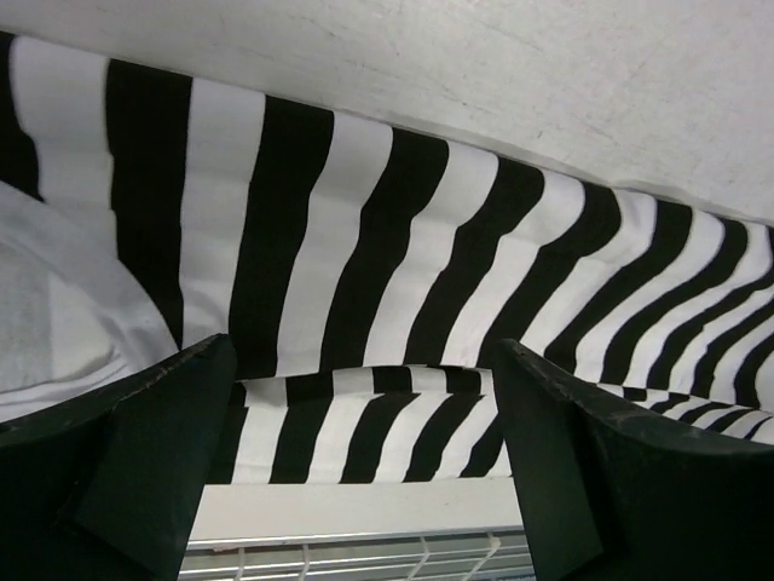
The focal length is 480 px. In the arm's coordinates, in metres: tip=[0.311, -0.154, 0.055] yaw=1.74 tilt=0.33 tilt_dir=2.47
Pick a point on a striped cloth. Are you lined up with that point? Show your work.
Striped cloth: at (367, 254)
Where the gripper would land: (337, 274)
Gap right in the image ≈ 0.011 m
Gap up in the image ≈ 0.007 m
Image right, in the arm's axes = (cos(yaw), sin(yaw)) = (cos(1.74), sin(1.74)) = (-0.168, 0.986)
Image up, in the arm's axes = (-sin(yaw), cos(yaw)) = (-0.986, -0.168)
Move = gap right × image right + gap up × image up = 0.011 × (-0.168, 0.986) + 0.007 × (-0.986, -0.168) = (-0.009, 0.010) m
Target = tip + move = (0.311, -0.154) + (-0.009, 0.010) = (0.302, -0.144) m
Distance to move = √((-0.009)² + 0.010²) = 0.013 m
Lined up (within 0.02 m)? 0.013 < 0.02, so yes
